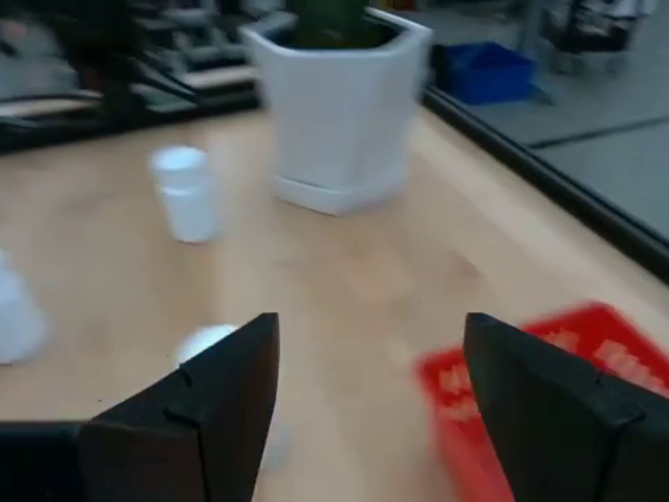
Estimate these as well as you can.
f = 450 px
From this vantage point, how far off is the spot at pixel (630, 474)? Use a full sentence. The estimated depth of the spot at pixel (630, 474) from the camera is 0.055 meters.
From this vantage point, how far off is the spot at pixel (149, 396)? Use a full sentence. The estimated depth of the spot at pixel (149, 396) from the camera is 0.065 meters.
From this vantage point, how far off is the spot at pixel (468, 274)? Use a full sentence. The estimated depth of the spot at pixel (468, 274) from the camera is 0.335 meters.
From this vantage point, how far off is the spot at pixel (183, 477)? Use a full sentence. The estimated depth of the spot at pixel (183, 477) from the camera is 0.052 meters.
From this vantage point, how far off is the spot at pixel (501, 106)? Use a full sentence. The estimated depth of the spot at pixel (501, 106) from the camera is 2.567 meters.
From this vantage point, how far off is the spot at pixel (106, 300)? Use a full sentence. The estimated depth of the spot at pixel (106, 300) from the camera is 0.328 meters.
